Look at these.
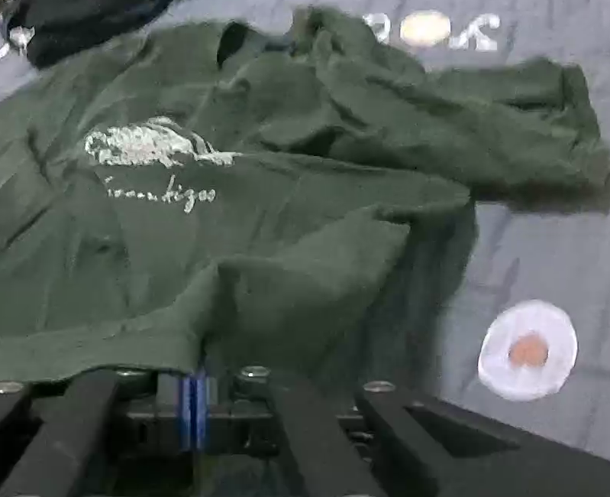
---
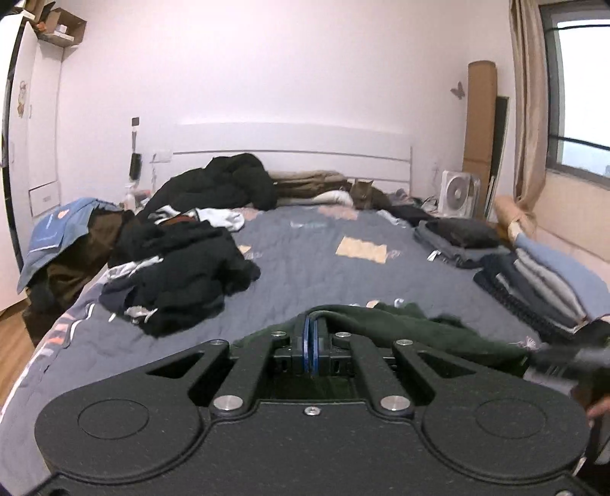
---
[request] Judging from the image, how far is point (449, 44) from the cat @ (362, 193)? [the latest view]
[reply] 162.7 cm.
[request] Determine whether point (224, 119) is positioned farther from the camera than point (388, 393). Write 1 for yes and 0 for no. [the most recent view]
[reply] 1
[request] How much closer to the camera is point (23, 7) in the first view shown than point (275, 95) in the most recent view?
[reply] 99.5 cm.
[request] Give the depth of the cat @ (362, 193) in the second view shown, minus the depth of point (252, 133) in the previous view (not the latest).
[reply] 124.1 cm.
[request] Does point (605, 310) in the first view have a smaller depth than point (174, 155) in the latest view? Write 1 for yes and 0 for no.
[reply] 1
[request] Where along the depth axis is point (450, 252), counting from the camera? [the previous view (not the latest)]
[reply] 39.8 cm.
